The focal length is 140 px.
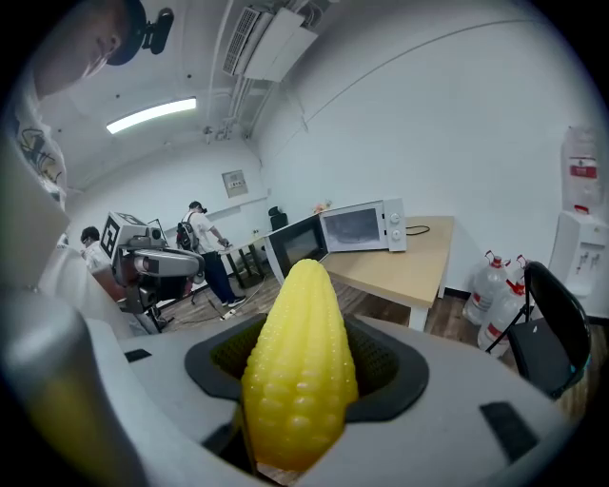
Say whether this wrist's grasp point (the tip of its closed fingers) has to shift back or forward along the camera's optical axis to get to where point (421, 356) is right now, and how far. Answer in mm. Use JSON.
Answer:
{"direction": "back", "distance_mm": 63}

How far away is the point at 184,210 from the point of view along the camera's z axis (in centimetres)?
234.7

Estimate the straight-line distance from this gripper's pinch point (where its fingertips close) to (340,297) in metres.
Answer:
1.590

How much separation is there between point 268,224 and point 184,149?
260.1 cm

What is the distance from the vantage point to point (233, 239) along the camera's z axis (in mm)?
3023

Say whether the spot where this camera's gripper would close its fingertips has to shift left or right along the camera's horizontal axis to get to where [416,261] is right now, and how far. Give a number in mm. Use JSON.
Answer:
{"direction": "right", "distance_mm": 467}

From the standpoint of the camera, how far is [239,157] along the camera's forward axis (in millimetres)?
2902

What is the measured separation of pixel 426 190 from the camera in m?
0.922

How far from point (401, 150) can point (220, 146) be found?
11.433 feet

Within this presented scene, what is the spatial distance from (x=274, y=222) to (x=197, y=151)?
2361mm

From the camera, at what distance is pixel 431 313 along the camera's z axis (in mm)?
931

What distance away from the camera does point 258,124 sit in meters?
2.507

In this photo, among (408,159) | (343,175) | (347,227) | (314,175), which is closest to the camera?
(347,227)

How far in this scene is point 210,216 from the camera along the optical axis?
8.809 ft

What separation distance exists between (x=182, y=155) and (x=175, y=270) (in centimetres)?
362.9

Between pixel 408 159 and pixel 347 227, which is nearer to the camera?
pixel 347 227

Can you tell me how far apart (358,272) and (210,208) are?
10.364 ft

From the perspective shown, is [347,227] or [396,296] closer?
[396,296]

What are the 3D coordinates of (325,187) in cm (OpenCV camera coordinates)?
(27.9, -75.0, 184.6)

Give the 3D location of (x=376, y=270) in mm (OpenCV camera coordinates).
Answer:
(290, 110, 547)

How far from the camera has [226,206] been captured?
9.435 feet

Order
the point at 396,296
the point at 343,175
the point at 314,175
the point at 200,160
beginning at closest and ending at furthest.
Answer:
the point at 396,296 < the point at 343,175 < the point at 314,175 < the point at 200,160

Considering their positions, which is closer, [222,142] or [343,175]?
[343,175]

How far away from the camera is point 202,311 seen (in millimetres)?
1899

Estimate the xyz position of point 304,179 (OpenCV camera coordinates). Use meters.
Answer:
(-0.002, -1.001, 2.120)

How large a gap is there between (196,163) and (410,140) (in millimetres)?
3591

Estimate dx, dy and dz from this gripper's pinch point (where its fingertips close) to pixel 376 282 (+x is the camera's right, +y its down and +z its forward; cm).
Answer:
(26.3, 8.9, 37.1)
